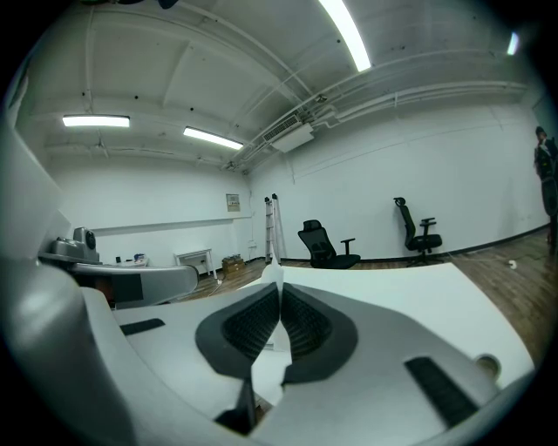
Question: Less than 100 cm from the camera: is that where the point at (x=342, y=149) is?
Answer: no

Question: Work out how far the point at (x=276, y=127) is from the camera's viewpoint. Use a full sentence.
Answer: The point at (x=276, y=127) sits 2.322 m from the camera.

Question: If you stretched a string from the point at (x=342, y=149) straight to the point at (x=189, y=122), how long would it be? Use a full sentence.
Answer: The Euclidean distance from the point at (x=342, y=149) to the point at (x=189, y=122) measures 3.233 m.

